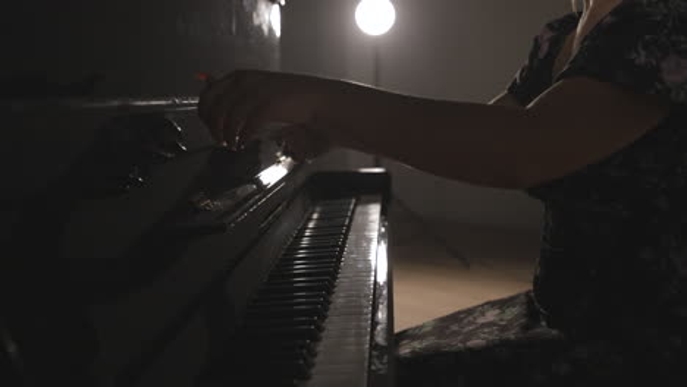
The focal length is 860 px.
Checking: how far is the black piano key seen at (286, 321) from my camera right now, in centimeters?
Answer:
92.4 cm
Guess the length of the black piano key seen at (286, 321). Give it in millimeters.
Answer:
85 mm
